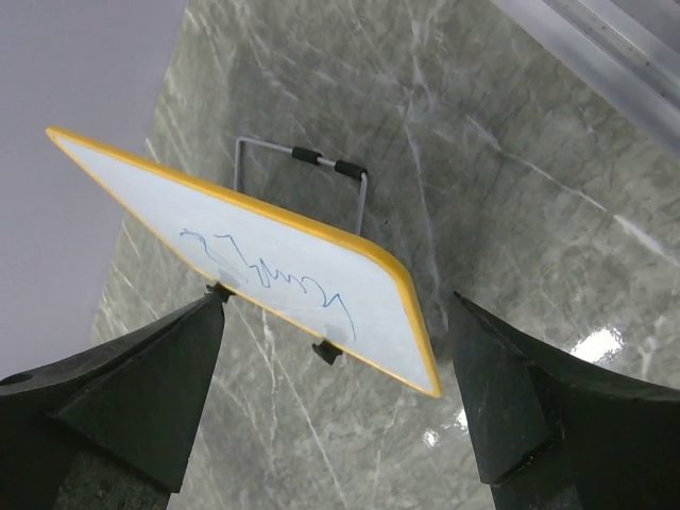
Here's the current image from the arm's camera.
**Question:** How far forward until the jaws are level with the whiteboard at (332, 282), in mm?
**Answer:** 48 mm

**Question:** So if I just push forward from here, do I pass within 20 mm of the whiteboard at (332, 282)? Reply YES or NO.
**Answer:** NO

